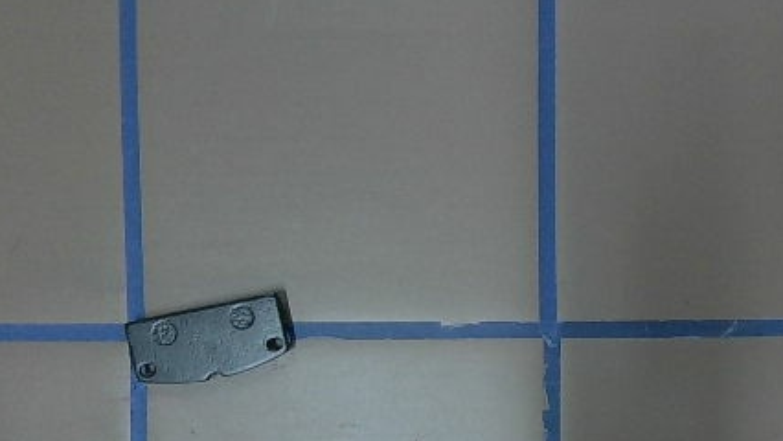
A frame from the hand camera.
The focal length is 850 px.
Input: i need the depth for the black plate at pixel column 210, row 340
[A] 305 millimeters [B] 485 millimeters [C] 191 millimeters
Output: B
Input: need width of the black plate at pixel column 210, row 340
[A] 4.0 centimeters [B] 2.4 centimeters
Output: A
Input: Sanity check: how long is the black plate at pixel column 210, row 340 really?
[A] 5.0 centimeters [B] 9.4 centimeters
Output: B
